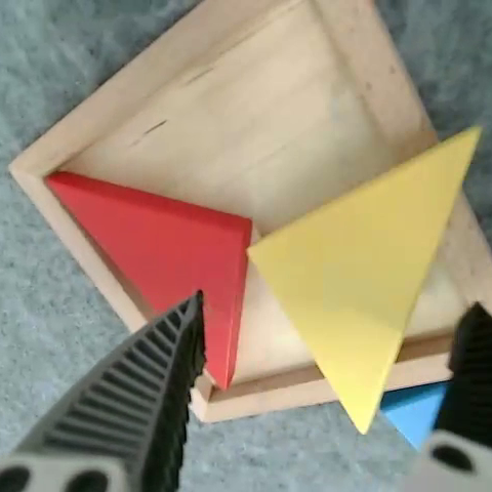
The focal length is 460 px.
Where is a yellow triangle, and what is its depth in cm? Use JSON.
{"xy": [365, 257], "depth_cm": 11.6}
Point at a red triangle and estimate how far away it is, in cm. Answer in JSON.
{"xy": [156, 241], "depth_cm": 14.9}
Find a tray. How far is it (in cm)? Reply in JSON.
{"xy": [238, 92], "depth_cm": 12.5}
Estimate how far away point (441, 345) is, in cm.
13.9
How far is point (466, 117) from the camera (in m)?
0.112
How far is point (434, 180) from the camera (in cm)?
10.2
